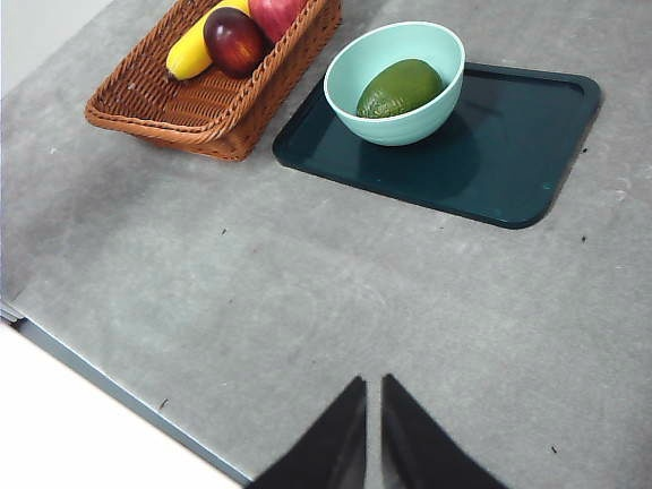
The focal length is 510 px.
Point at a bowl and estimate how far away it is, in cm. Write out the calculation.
Position in the image: (339, 91)
Edge pixels: (324, 83), (461, 83)
Size in pixels = 461 − 324 = 137 px
Physical size ≈ 11.5 cm
Depth = focal length × physical size / size in pixels = 510 × 11.5 / 137 = 42.8 cm
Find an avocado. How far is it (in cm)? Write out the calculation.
Position in the image: (399, 86)
Edge pixels: (357, 108), (435, 72)
Size in pixels = √((435 − 357)² + (108 − 72)²) = 86 px
Physical size ≈ 7.2 cm
Depth = focal length × physical size / size in pixels = 510 × 7.2 / 86 = 42.7 cm
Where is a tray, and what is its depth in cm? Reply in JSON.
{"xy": [509, 146], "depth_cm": 42.3}
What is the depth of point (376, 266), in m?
0.398
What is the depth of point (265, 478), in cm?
7.9
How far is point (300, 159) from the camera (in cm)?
48.1
